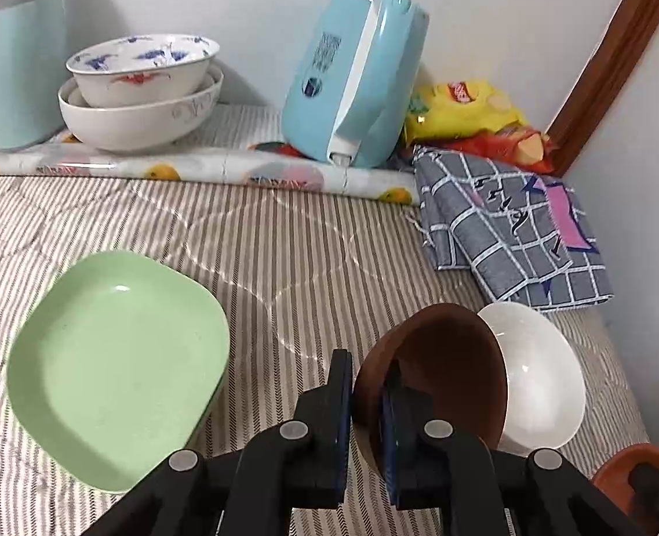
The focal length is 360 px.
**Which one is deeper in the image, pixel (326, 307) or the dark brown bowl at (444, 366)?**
pixel (326, 307)

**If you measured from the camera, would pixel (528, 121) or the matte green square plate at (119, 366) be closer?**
matte green square plate at (119, 366)

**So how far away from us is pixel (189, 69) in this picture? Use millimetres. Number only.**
290

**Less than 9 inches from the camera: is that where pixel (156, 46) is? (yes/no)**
No.

